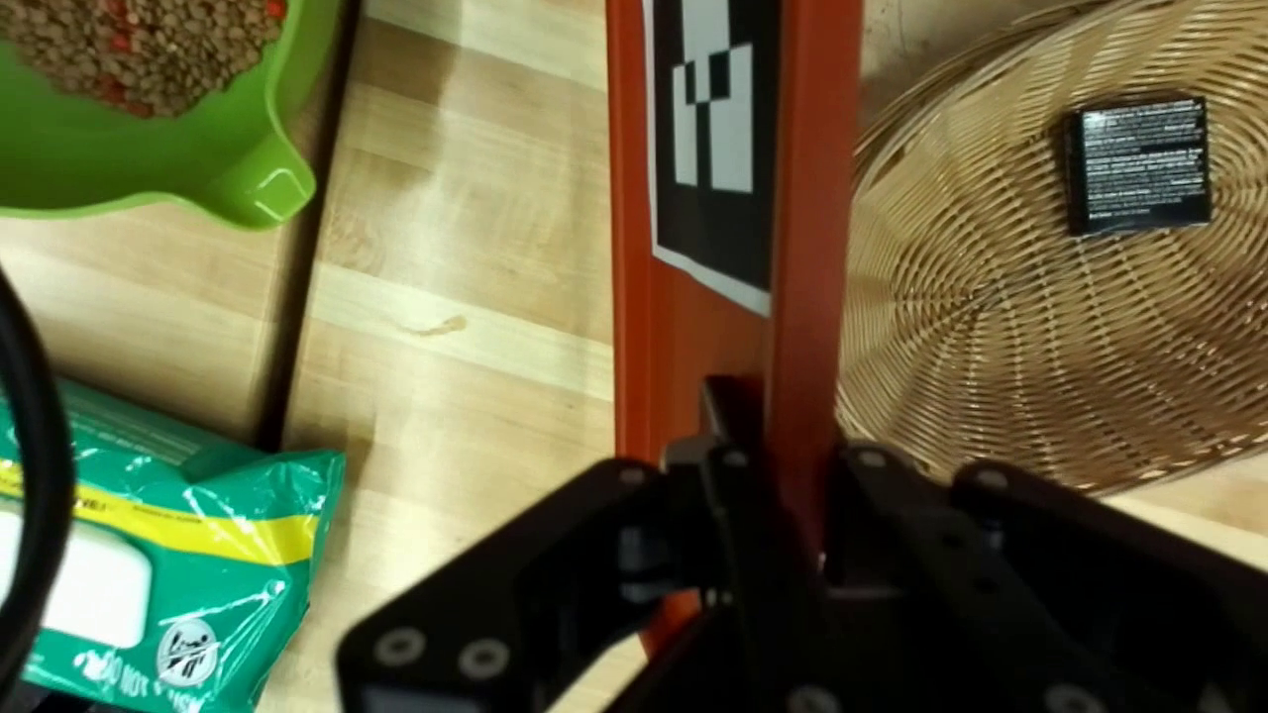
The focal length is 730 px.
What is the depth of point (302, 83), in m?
0.241
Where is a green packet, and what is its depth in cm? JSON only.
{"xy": [198, 556], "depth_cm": 31.6}
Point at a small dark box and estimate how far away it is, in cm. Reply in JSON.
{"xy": [1143, 167], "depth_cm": 27.1}
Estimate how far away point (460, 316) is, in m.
0.330
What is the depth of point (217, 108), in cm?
29.0
